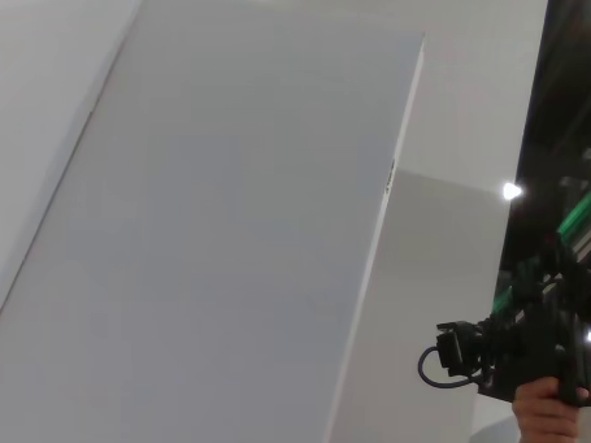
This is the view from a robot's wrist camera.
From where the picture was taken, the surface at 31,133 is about 0.85 meters away.
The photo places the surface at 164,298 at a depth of 0.90 meters.
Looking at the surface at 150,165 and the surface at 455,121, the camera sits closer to the surface at 150,165.
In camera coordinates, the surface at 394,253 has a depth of 2.10 meters.
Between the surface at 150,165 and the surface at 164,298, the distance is 0.17 meters.
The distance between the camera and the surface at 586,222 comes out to 4.95 meters.
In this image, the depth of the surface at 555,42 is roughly 4.53 meters.
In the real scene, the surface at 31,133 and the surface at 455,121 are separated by 1.60 meters, point to point.
